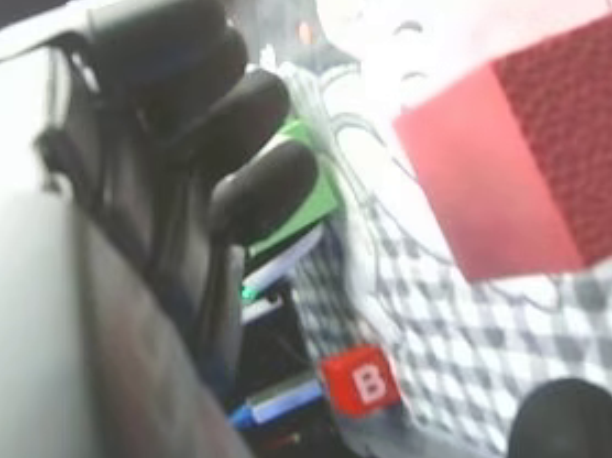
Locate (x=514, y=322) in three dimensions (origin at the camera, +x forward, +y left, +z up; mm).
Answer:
(224, -58, -26)

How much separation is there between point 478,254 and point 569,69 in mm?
40

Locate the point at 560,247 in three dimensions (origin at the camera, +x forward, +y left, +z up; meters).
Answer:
(0.127, -0.041, -0.003)

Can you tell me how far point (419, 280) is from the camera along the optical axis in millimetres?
273

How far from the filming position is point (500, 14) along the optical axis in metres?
0.175

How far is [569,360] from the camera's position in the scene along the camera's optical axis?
205mm

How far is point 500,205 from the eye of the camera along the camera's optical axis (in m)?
0.138

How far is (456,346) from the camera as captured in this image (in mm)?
264

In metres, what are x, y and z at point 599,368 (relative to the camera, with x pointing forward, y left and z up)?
(0.193, -0.071, -0.034)

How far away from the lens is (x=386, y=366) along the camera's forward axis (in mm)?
333

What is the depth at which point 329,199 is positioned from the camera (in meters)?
0.316

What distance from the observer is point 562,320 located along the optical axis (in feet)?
0.658

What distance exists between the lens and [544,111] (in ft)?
0.413

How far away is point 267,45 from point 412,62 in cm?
11.5
